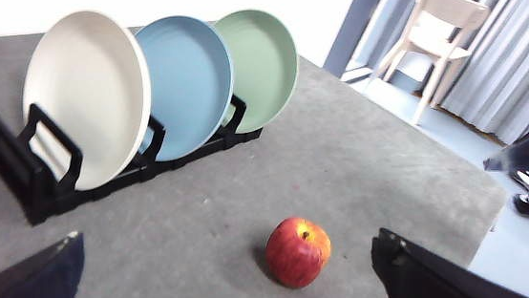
The gripper is lined up with the red-and-yellow apple once it moves 2.9 inches to the right and 7.6 inches down.
Along the camera's viewing axis, the yellow plate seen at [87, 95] is 20.9 inches out.
The sideways correction needed to align the end effector with the yellow plate is 6.9 inches to the left.
Distance from the fingertips to the black plate rack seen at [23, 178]: 15.7 inches.
The red-and-yellow apple lies ahead of the gripper tips, along the gripper axis, by 11.6 inches.
